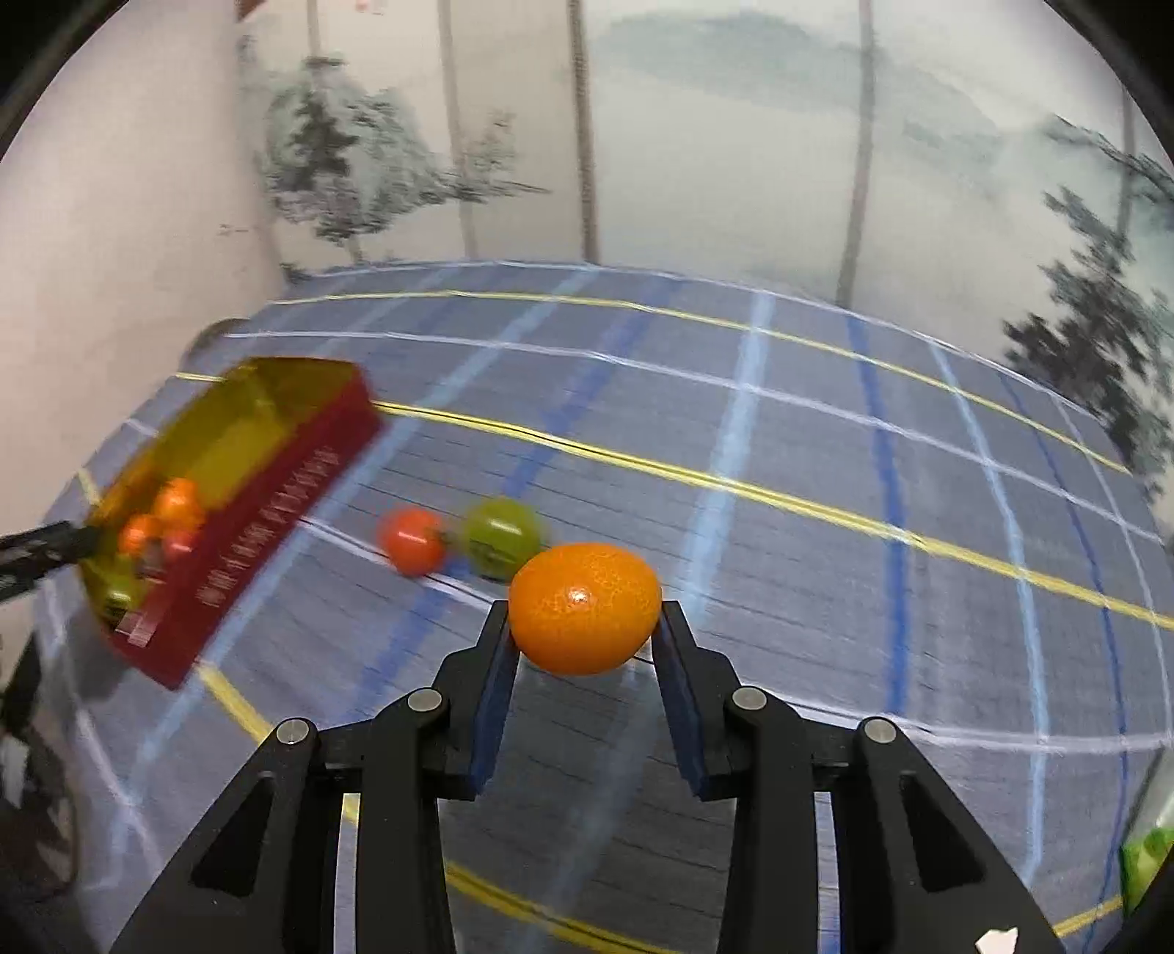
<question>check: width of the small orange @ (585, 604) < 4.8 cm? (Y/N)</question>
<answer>Y</answer>
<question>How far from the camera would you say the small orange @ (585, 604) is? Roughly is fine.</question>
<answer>10 cm from the camera.</answer>
